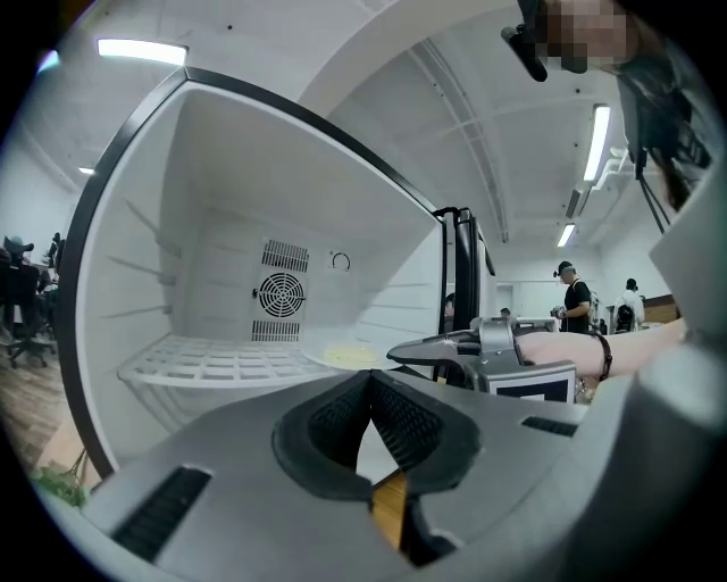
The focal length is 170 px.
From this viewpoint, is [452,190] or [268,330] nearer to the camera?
[268,330]

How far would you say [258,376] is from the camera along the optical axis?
135 mm

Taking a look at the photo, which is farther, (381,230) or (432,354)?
(381,230)

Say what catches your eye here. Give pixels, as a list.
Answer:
- plate (342, 356)

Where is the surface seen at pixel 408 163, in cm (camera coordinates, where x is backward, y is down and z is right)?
(-243.3, -210.5, 73.6)

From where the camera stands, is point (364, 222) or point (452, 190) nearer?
point (364, 222)

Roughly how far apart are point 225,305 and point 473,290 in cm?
38.7

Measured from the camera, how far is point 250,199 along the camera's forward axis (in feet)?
0.70

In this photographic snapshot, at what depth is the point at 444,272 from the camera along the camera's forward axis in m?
0.27

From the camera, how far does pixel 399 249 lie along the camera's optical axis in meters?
0.32

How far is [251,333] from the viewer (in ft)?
0.84

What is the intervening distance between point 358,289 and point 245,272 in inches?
9.23

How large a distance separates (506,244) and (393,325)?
5.68m

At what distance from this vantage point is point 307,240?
12.88 inches

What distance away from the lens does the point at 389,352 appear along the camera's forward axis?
0.20 meters

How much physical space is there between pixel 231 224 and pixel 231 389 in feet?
0.84

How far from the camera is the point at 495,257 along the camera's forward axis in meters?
4.26

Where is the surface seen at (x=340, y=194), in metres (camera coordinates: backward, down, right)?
(-0.213, -0.128, -0.032)
